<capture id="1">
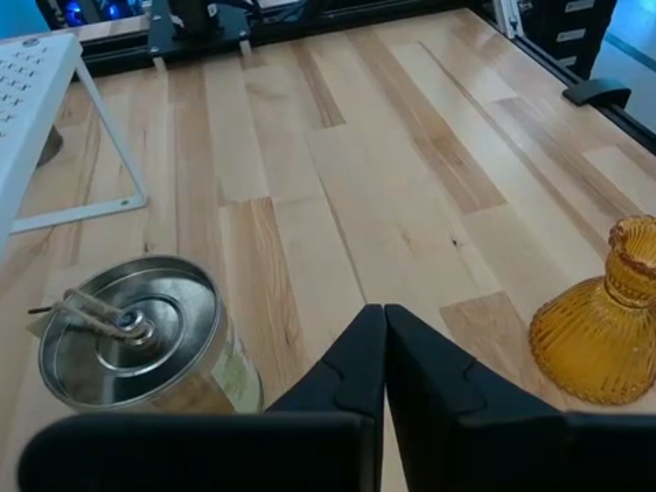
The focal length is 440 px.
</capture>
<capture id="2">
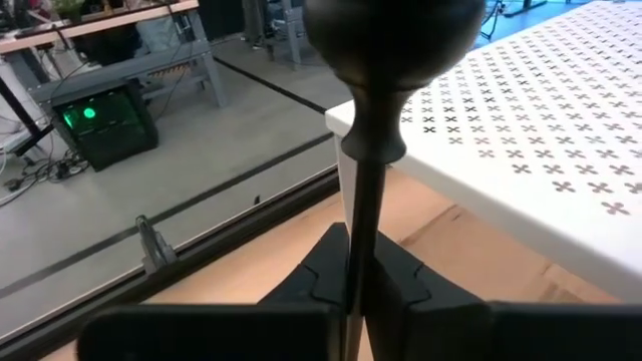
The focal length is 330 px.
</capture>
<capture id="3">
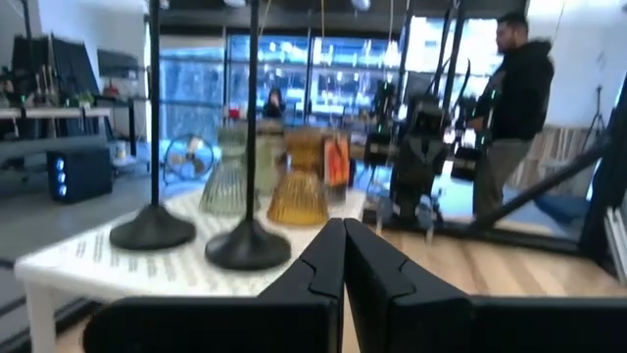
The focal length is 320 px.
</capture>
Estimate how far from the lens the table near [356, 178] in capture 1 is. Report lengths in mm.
408

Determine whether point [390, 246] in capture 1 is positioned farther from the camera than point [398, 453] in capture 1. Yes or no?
Yes.

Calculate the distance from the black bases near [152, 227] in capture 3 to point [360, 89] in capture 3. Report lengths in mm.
3596

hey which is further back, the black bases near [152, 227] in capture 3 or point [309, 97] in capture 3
point [309, 97] in capture 3

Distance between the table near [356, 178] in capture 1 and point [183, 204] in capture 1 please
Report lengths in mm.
159

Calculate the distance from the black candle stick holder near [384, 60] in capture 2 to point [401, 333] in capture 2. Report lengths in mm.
52

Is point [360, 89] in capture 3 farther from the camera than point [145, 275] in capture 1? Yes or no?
Yes.

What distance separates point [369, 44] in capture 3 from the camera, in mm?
3576

